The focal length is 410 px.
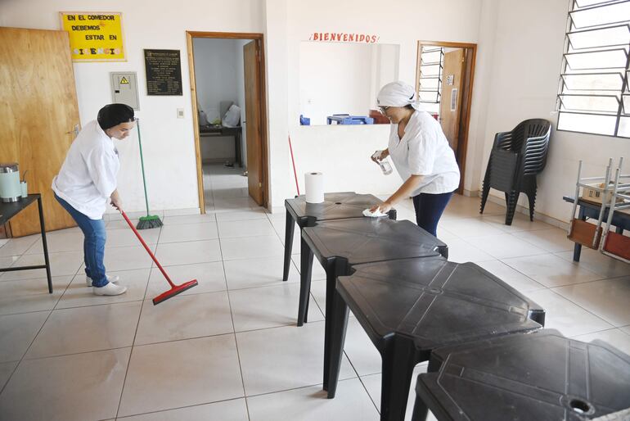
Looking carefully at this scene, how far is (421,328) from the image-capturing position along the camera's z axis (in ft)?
4.16

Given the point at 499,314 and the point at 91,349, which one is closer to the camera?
the point at 499,314

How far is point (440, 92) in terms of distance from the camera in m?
6.43

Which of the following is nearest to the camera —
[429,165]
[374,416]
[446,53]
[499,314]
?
[499,314]

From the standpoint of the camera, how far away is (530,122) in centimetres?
486

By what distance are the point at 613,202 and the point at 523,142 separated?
5.31 ft

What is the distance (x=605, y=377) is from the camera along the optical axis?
3.39ft

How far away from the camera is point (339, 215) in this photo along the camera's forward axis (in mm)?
2455

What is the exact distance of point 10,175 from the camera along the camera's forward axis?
2.73m

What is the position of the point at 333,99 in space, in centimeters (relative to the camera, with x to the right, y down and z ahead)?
(34, -202, 756)

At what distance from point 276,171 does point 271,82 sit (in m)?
1.05

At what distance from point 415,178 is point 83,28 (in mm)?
3966

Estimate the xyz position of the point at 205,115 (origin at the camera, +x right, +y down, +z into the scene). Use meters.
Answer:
(-2.22, -1.93, 8.40)

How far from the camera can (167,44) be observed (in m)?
4.61

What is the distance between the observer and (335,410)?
1.96 meters

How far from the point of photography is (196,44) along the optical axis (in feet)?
27.1

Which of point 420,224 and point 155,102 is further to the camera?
point 155,102

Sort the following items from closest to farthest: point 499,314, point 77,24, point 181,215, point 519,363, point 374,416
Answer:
point 519,363, point 499,314, point 374,416, point 77,24, point 181,215

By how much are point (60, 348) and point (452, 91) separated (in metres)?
5.63

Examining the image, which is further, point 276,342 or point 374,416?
point 276,342

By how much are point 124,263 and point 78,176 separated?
3.79ft

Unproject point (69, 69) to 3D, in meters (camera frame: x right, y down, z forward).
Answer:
(-2.52, -1.45, 4.25)

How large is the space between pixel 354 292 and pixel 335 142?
4188 millimetres
